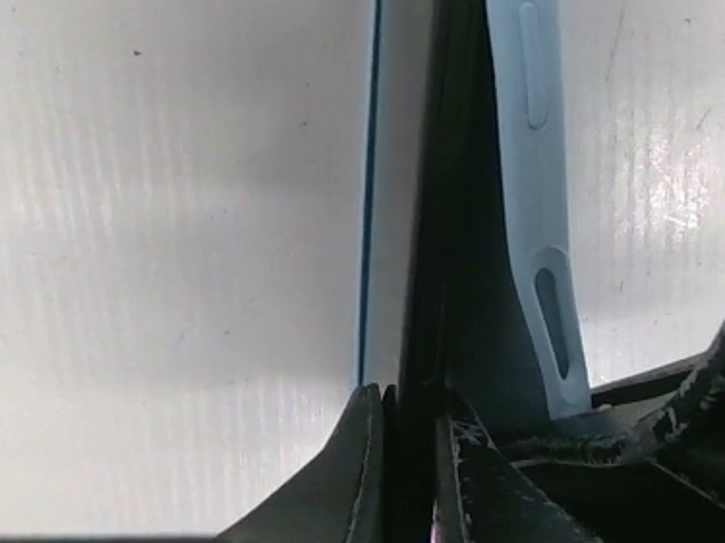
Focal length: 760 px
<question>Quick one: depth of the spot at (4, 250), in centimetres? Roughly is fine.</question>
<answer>18 centimetres</answer>
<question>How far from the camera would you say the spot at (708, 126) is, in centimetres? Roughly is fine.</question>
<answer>17 centimetres</answer>
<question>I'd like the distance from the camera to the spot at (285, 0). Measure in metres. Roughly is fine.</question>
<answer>0.17 metres</answer>
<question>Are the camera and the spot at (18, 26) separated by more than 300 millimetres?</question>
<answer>no</answer>
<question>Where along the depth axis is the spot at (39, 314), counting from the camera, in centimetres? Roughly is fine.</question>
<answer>18 centimetres</answer>
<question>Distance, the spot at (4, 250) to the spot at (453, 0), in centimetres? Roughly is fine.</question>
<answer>12 centimetres</answer>
